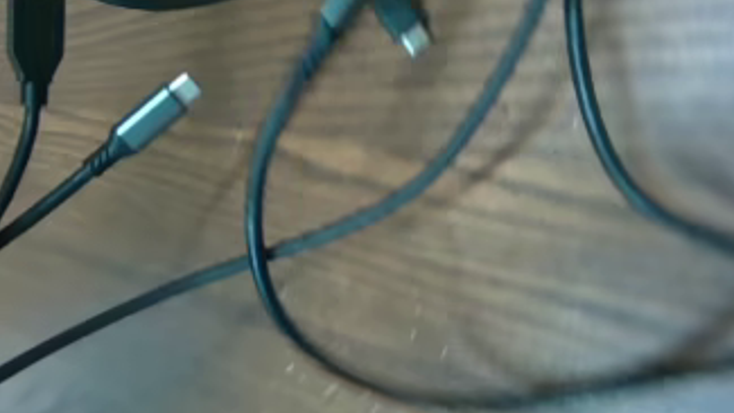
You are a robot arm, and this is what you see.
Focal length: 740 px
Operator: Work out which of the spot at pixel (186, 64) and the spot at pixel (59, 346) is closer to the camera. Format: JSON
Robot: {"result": "spot at pixel (186, 64)"}
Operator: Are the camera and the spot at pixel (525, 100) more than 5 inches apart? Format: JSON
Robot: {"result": true}
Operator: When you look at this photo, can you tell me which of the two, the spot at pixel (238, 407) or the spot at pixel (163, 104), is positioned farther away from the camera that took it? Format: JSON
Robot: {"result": "spot at pixel (238, 407)"}
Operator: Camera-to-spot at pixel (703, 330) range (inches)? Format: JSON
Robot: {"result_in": 8.1}
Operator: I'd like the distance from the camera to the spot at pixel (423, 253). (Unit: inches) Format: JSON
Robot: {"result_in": 10.0}
